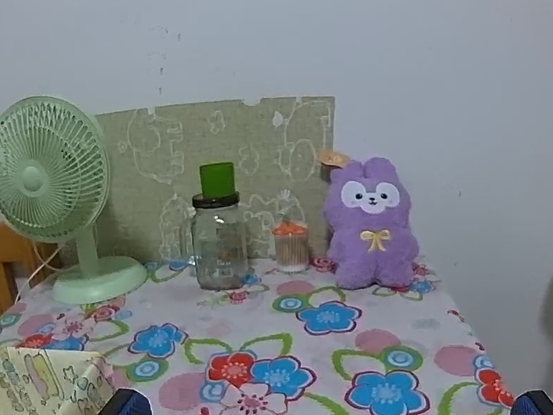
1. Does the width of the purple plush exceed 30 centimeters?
No
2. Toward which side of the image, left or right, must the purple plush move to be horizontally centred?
Left
